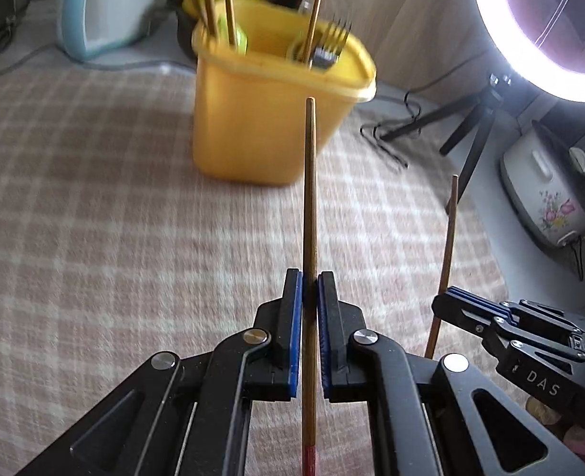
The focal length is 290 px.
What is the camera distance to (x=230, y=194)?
10.74 inches

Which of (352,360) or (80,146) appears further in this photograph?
(80,146)

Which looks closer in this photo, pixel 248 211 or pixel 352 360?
pixel 352 360

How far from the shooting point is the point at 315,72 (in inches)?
6.63

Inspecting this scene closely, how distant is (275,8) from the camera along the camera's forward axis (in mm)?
205

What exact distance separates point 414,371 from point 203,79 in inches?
8.02

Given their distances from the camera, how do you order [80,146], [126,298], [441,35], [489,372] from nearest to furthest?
[126,298]
[80,146]
[489,372]
[441,35]

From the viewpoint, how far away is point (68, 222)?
0.200 metres

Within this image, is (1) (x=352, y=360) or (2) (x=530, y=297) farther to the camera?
(2) (x=530, y=297)

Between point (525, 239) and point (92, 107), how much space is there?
73.1cm

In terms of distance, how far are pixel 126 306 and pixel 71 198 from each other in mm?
113

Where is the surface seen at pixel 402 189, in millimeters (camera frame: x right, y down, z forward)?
(144, -62, 365)

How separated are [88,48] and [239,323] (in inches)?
15.11

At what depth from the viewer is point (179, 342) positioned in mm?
199

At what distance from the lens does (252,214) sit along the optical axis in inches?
10.71

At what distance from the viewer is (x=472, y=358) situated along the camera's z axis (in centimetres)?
27.7

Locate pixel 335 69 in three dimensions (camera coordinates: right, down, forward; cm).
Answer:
(3.9, -15.5, 23.9)

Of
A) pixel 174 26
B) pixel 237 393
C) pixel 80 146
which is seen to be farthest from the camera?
pixel 174 26

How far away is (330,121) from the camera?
21.7 cm

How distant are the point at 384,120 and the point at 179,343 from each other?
0.426 metres

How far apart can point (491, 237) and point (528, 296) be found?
0.131 m

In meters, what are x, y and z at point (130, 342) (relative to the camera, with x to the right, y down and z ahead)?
(-0.119, 0.080, 0.185)

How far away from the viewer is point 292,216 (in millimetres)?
286
